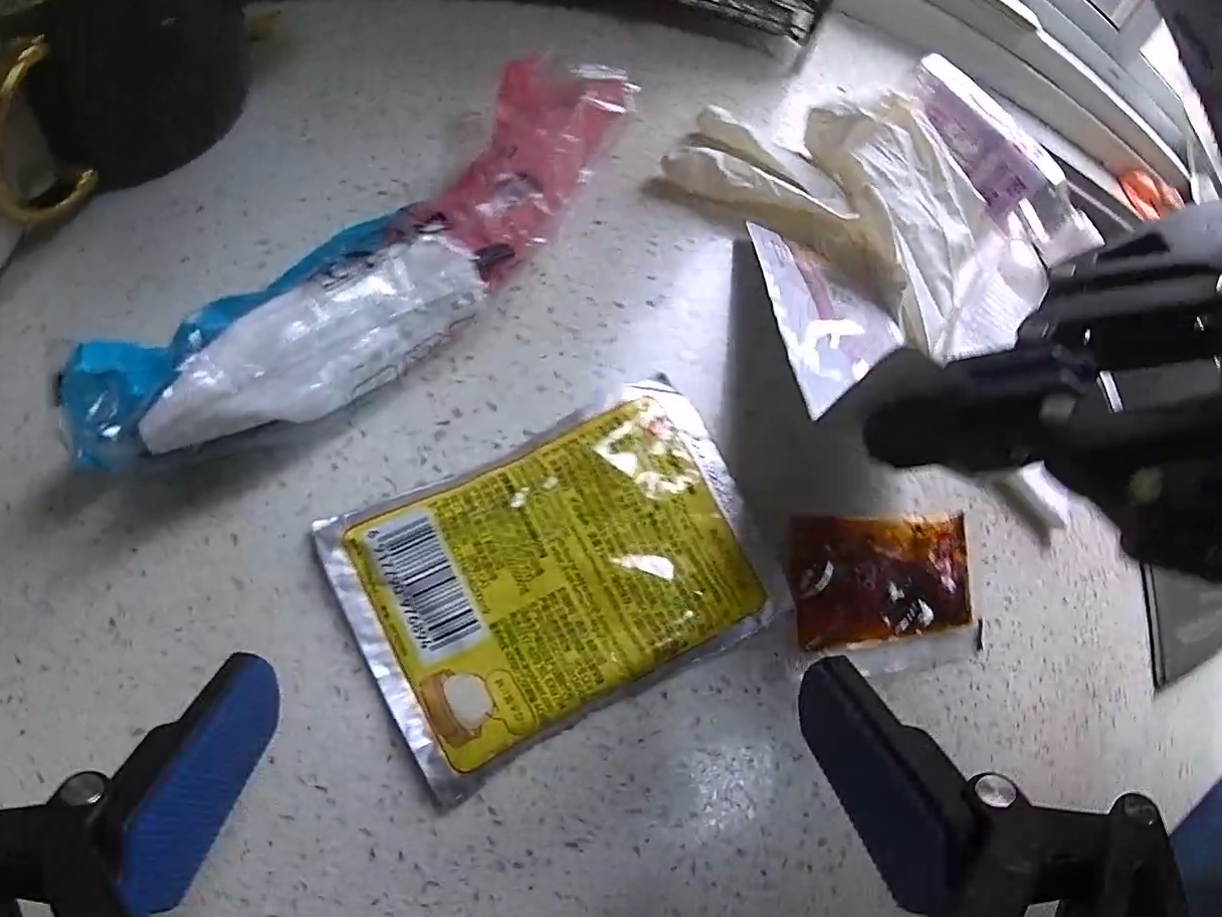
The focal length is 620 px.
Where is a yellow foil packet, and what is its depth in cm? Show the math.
Location: (546, 577)
Edges: (497, 461), (607, 702)
Size in the image = √((607 - 497)² + (702 - 461)²) = 265 px
Real size ≈ 6.5 cm
Distance = focal length · real size / size in the image = 620 · 6.5 / 265 = 15.2 cm
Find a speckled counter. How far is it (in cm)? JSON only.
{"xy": [425, 909], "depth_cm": 11.6}
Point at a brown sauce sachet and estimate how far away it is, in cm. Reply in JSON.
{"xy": [877, 592], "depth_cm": 15.8}
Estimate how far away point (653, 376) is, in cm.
17.5
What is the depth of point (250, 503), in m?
0.14
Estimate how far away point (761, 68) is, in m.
0.26
